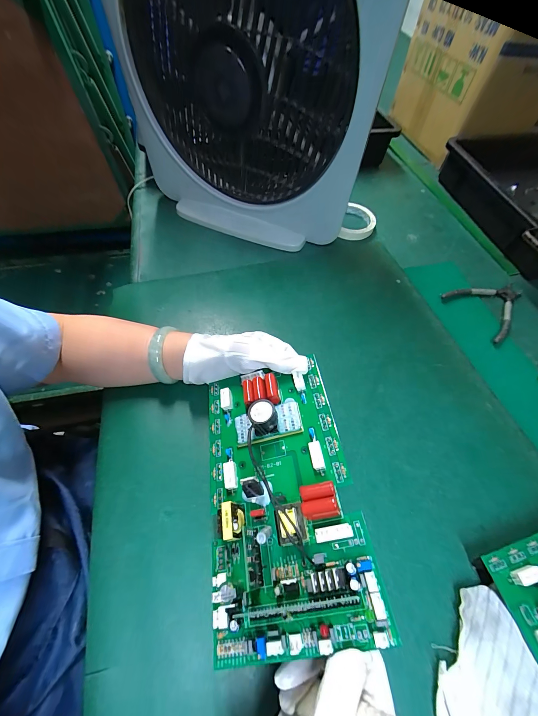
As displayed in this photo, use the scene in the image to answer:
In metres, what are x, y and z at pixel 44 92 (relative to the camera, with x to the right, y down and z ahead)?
(-0.436, -0.517, 0.544)

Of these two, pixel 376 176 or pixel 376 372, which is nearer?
pixel 376 372

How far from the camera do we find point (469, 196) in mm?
597

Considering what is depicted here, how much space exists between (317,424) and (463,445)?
0.218m

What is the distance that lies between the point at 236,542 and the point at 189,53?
21.26 inches

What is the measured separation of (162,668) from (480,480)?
369 mm

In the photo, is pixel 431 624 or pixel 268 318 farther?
pixel 268 318

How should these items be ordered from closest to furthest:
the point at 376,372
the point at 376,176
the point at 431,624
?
1. the point at 431,624
2. the point at 376,372
3. the point at 376,176

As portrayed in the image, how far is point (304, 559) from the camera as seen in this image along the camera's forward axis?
212mm

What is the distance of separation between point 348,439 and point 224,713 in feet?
0.849

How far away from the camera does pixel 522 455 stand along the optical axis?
34.5 centimetres

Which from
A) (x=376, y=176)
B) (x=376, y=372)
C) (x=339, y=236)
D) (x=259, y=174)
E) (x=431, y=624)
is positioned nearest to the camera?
(x=431, y=624)

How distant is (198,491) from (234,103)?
50.3cm

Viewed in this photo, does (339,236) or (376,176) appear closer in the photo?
(339,236)

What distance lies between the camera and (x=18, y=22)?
0.449 m

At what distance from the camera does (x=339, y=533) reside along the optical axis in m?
0.210

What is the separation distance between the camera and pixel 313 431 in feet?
0.862

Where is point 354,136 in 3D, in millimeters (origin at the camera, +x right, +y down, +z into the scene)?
(113, -292, 368)

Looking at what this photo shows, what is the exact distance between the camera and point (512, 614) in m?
0.247

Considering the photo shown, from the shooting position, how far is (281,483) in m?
0.246

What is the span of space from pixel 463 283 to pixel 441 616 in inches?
18.62

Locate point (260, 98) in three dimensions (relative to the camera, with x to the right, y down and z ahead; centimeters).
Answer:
(-1.1, -33.3, 35.9)

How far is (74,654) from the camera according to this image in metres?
0.294
